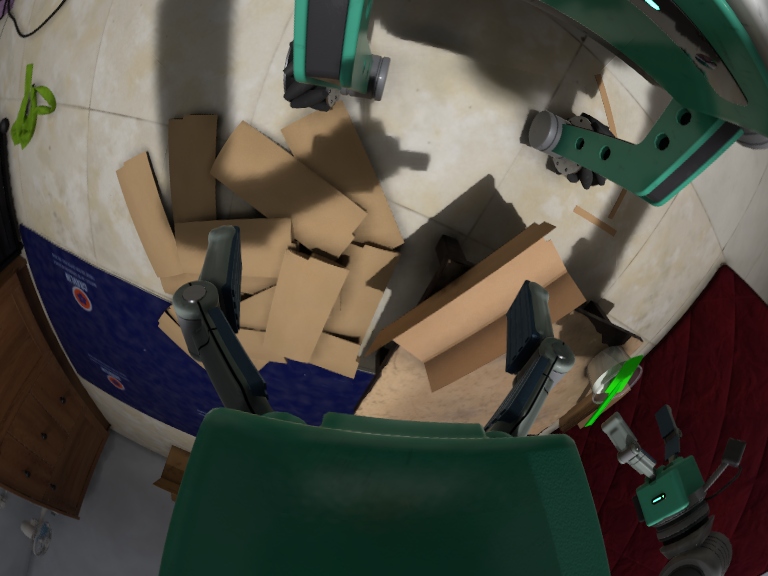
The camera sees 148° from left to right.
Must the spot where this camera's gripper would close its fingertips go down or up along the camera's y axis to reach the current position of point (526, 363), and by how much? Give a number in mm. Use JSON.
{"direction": "down", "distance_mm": 35}

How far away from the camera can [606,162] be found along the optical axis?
0.743 feet

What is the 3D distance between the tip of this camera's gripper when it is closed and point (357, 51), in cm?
13.6

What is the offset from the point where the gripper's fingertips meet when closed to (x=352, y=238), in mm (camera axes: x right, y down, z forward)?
(-48, -68, 314)

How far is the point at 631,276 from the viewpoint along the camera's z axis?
535 mm

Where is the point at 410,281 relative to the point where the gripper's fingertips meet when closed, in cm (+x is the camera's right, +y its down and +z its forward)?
(4.9, -0.6, 42.2)

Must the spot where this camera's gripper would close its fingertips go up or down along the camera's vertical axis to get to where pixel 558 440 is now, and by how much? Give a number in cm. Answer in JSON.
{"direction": "down", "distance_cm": 3.6}

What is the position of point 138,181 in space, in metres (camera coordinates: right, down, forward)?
(-0.454, -0.197, 0.391)

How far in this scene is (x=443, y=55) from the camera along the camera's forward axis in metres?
0.32

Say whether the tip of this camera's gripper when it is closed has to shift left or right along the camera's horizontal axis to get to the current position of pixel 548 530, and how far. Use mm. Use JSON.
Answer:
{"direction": "right", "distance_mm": 26}

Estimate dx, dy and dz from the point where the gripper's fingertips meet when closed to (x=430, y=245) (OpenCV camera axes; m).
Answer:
(0.079, -0.067, 0.376)

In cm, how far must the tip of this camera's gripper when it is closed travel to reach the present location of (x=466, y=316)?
29.6

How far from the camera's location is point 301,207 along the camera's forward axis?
0.42 metres

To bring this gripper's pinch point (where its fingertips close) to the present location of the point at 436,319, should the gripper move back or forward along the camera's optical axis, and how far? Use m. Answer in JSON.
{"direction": "forward", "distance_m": 0.272}

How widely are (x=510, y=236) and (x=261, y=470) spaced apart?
1.735 ft

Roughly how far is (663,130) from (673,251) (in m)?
0.59

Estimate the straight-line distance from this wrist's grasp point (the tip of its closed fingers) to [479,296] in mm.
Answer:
279

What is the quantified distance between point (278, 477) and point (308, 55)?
19.4 cm

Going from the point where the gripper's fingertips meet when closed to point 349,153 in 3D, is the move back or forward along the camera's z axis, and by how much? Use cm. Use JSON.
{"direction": "forward", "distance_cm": 26.6}

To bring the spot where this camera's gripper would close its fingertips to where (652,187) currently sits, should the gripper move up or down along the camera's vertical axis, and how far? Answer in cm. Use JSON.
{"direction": "up", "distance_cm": 8.1}
